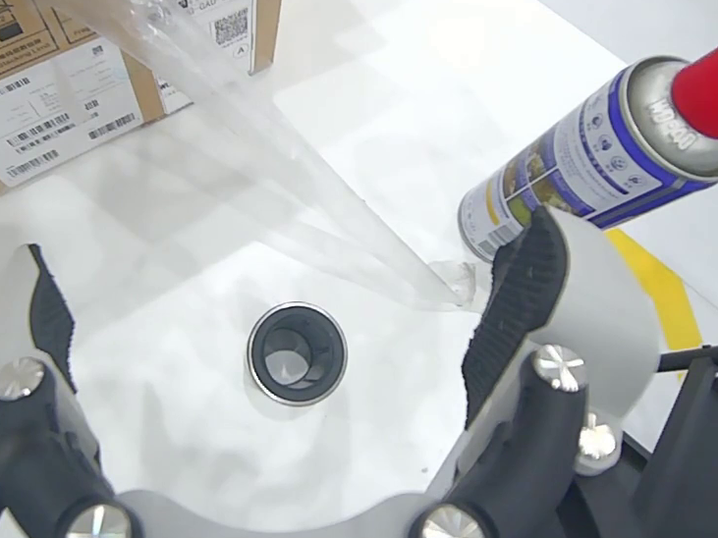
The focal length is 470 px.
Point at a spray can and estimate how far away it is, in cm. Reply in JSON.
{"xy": [658, 135], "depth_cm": 18.8}
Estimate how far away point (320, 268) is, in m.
0.324
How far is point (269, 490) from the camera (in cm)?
28.2
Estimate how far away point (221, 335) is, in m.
0.306
